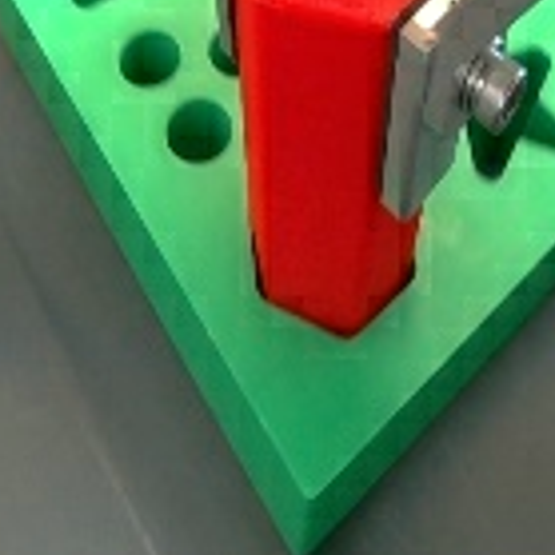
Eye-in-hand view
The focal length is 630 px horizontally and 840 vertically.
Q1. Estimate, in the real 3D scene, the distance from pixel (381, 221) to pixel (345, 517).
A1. About 0.089 meters.

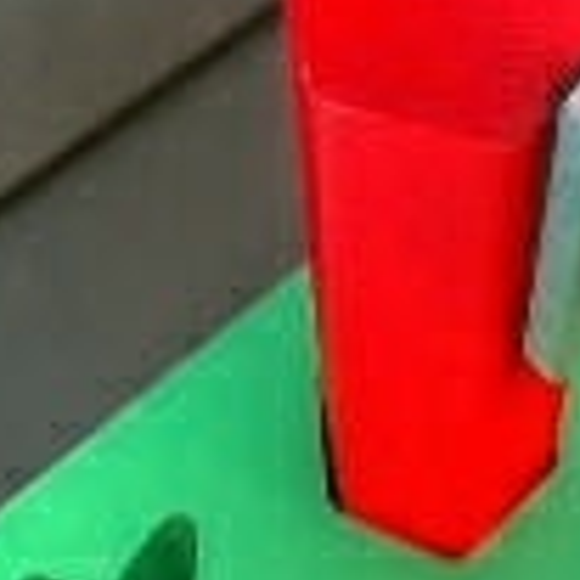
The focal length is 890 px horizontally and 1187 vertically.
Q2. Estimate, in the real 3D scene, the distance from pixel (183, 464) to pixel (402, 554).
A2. About 0.049 meters.

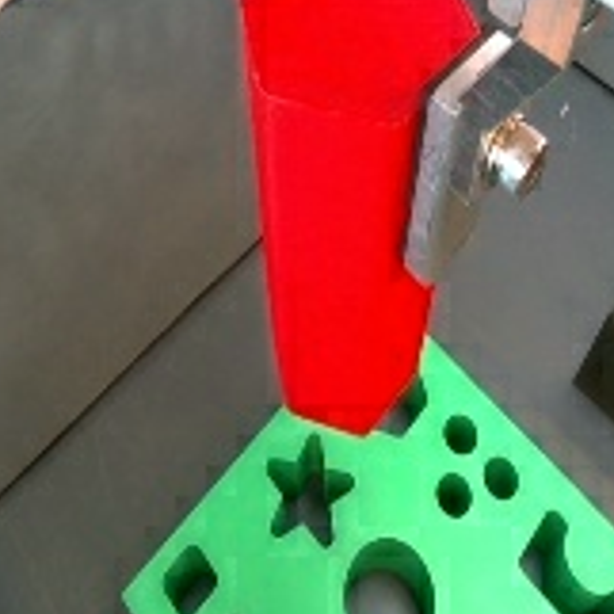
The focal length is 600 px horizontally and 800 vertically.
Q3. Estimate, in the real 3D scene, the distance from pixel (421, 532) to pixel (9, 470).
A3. About 0.287 meters.

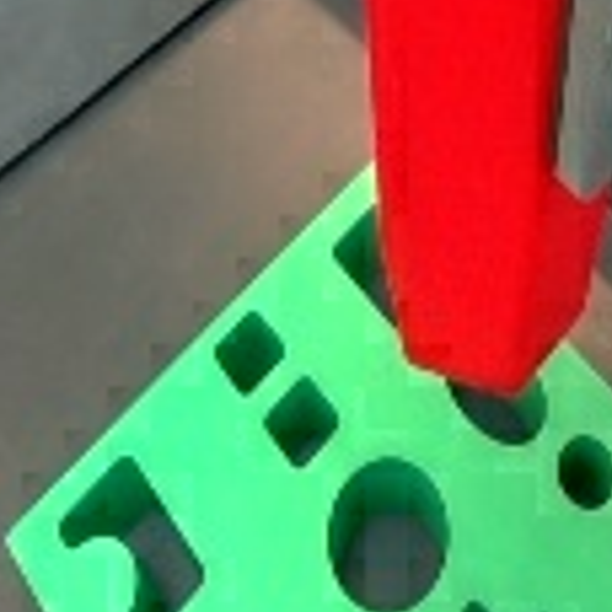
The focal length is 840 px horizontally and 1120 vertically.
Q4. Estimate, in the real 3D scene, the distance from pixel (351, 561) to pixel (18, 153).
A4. About 0.284 meters.

